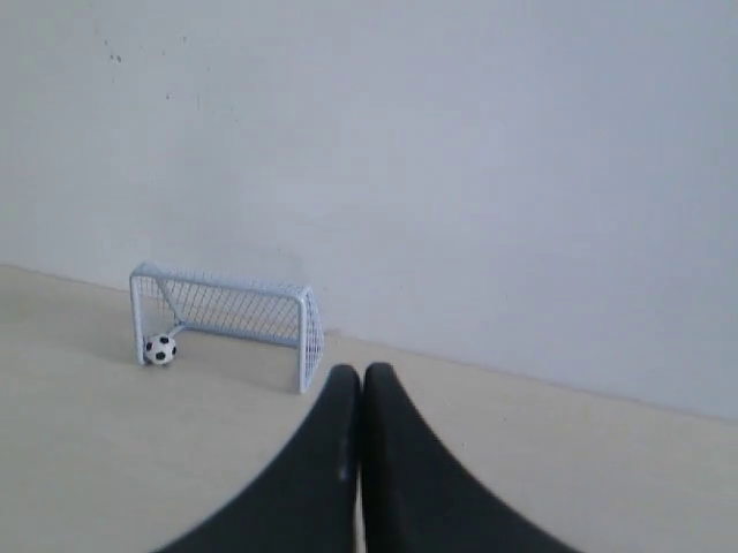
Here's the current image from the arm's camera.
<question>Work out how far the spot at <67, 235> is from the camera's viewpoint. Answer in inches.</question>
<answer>32.3 inches</answer>
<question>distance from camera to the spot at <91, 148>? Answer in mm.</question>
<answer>747 millimetres</answer>
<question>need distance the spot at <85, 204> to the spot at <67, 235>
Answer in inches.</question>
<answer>2.7 inches</answer>
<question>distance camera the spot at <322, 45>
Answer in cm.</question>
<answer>60.3 centimetres</answer>
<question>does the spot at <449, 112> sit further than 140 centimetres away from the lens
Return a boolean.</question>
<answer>False</answer>
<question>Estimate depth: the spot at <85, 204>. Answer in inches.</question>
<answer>31.0 inches</answer>
